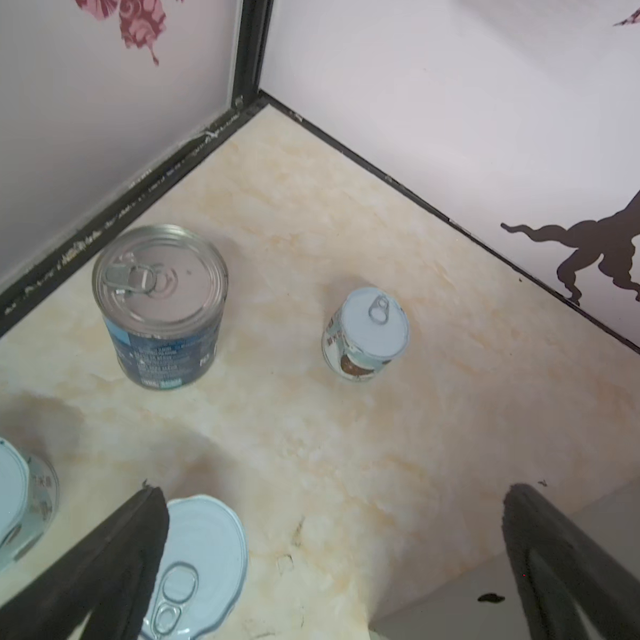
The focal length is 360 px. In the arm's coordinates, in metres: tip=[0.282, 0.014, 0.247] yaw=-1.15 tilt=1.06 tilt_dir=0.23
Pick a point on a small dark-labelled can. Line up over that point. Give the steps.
Small dark-labelled can: at (160, 270)
Where the gripper would land: (240, 534)
Error right in the image ≈ -0.079 m
Error up in the image ≈ 0.148 m
Image right, in the arm's axes = (cos(yaw), sin(yaw)) = (cos(-1.15), sin(-1.15)) = (0.408, -0.913)
Image up, in the arm's axes = (-sin(yaw), cos(yaw)) = (0.913, 0.408)
Move = error right × image right + error up × image up = -0.079 × (0.408, -0.913) + 0.148 × (0.913, 0.408) = (0.103, 0.133) m
New position = tip + move = (0.282, 0.014) + (0.103, 0.133) = (0.385, 0.147) m
Length of the move = √(0.103² + 0.133²) = 0.168 m
Lined up before moving (within 0.02 m)? 0.168 ≥ 0.02, so no
